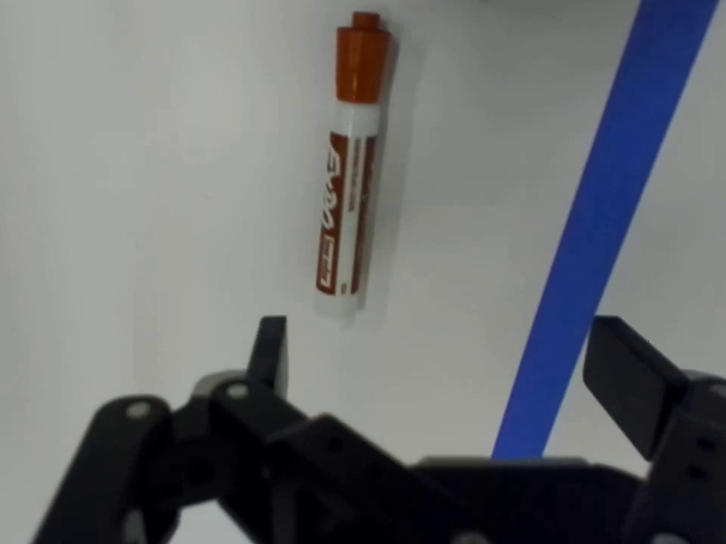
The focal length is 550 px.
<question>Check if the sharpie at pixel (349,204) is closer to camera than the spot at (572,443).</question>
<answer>Yes</answer>
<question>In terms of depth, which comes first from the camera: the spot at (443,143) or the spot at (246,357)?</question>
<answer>The spot at (443,143)</answer>
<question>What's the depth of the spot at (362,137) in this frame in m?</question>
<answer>0.202 metres</answer>
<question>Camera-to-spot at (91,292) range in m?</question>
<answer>0.244 metres</answer>
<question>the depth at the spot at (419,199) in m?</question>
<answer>0.219 metres</answer>
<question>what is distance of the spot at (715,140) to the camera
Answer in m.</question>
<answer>0.207 metres</answer>
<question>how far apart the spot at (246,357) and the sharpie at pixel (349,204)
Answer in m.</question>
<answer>0.094 metres</answer>
